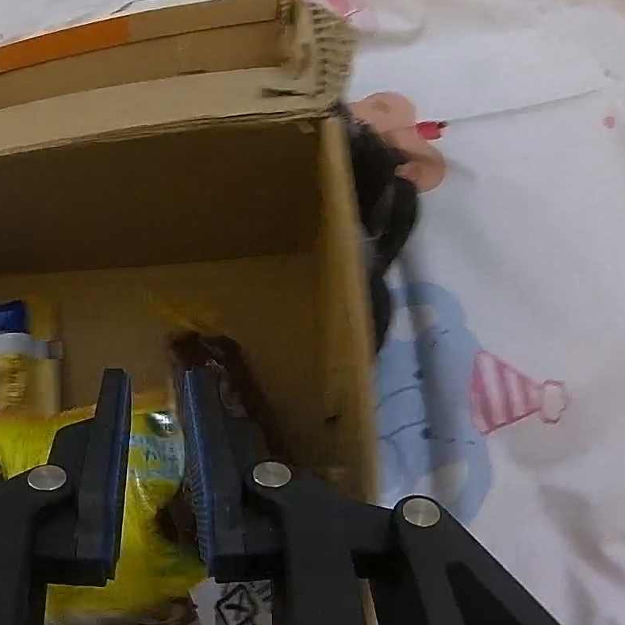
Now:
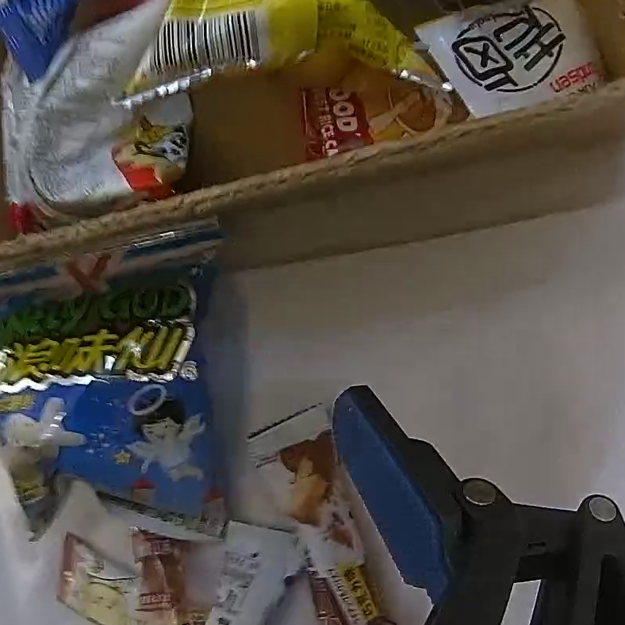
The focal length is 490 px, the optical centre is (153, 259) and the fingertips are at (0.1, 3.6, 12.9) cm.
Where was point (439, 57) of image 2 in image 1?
[202, 614]
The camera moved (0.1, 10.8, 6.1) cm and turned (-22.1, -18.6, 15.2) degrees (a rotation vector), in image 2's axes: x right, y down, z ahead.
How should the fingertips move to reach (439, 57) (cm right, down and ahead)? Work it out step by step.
In image 1: (202, 614)
Lens distortion: too large to triangulate
Depth by eye ≈ 10.9 cm
Right of the camera ≈ 7.9 cm
Down from the camera ≈ -5.5 cm
Offset = (right, down, depth) - fingertips = (7.9, -5.5, 10.9) - (0.1, 3.6, 12.9) = (7.8, -9.1, -2.0) cm
Would closing now pinch that exact spot? no
